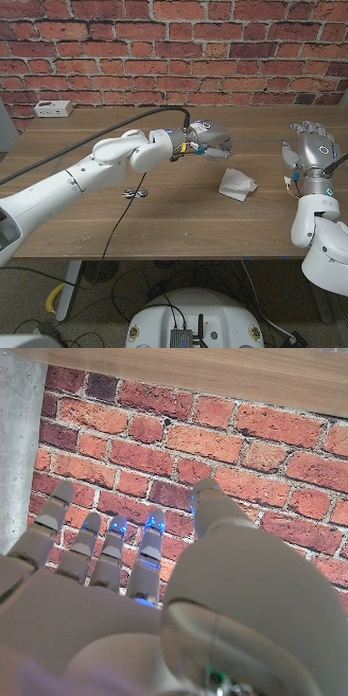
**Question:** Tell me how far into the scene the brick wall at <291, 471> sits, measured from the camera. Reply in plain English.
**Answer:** The distance between the lens and the brick wall at <291, 471> is 25 in.

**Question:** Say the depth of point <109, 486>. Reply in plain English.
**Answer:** The scene depth at point <109, 486> is 26 in.

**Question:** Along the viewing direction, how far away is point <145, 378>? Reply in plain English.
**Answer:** Seen from the camera, point <145, 378> lies at a depth of 22 in.

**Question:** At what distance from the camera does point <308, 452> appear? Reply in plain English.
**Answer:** In camera coordinates, point <308, 452> has a depth of 25 in.

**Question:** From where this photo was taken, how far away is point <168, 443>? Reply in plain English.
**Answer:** Point <168, 443> is at a depth of 25 in.

